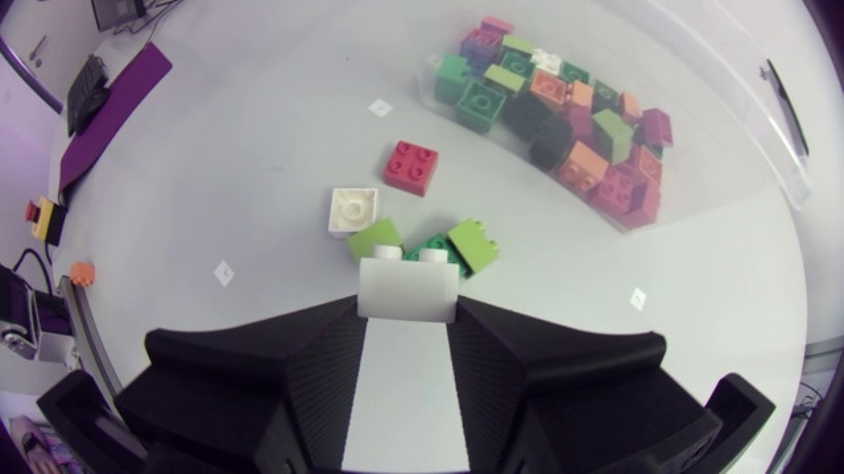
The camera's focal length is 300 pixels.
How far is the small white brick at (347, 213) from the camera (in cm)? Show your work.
Actual size: about 3.2 cm
Edges: (330, 213), (376, 213)
Apparent size = 376 - 330 = 46 px
Depth = focal length * actual size / apparent size = 300 * 3.2 / 46 = 20.9 cm
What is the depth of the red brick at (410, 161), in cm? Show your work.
Actual size: about 3.5 cm
Edges: (401, 189), (417, 145)
Apparent size = sqrt((417 - 401)^2 + (189 - 145)^2) = 47 px
Depth = focal length * actual size / apparent size = 300 * 3.5 / 47 = 22.3 cm
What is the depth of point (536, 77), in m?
0.145
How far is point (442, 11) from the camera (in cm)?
14.0
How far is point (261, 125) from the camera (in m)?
0.258
